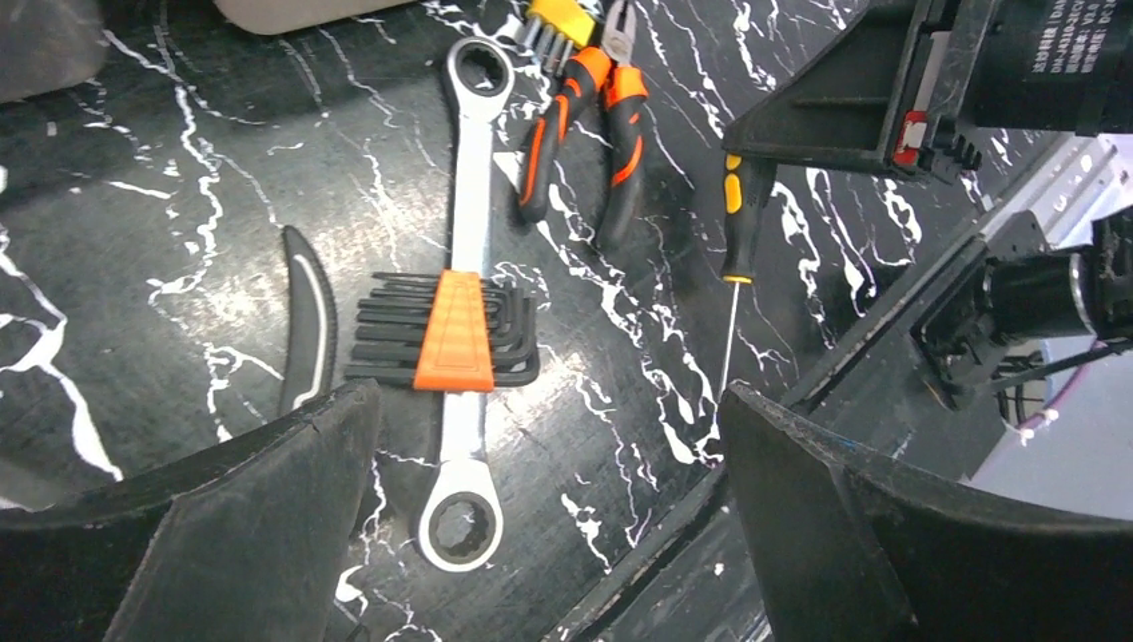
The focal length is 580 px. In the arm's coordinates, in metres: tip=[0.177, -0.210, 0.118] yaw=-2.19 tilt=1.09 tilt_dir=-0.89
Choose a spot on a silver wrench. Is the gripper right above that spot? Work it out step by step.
Silver wrench: pixel (477, 96)
Going straight down, the gripper lands at: (435, 401)
Offset right in the image ≈ 0.011 m
Offset up in the image ≈ 0.136 m
Image right, in the arm's axes = (cos(yaw), sin(yaw)) = (cos(-2.19), sin(-2.19)) = (-0.580, -0.814)
Image up, in the arm's axes = (-sin(yaw), cos(yaw)) = (0.814, -0.580)
Move = offset right × image right + offset up × image up = 0.011 × (-0.580, -0.814) + 0.136 × (0.814, -0.580) = (0.104, -0.088) m
Goal = tip + move = (0.177, -0.210) + (0.104, -0.088) = (0.281, -0.298) m
Length of the move = √(0.104² + (-0.088)²) = 0.136 m
Lined up (within 0.02 m)? 0.136 ≥ 0.02, so no
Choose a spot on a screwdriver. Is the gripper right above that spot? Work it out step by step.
Screwdriver: pixel (748, 177)
Going straight down, the gripper lands at: (435, 401)
Offset right in the image ≈ 0.136 m
Offset up in the image ≈ 0.108 m
Image right, in the arm's axes = (cos(yaw), sin(yaw)) = (cos(-2.19), sin(-2.19)) = (-0.580, -0.814)
Image up, in the arm's axes = (-sin(yaw), cos(yaw)) = (0.814, -0.580)
Move = offset right × image right + offset up × image up = 0.136 × (-0.580, -0.814) + 0.108 × (0.814, -0.580) = (0.009, -0.173) m
Goal = tip + move = (0.177, -0.210) + (0.009, -0.173) = (0.186, -0.383) m
Length of the move = √(0.009² + (-0.173)²) = 0.173 m
Lined up (within 0.02 m)? 0.173 ≥ 0.02, so no
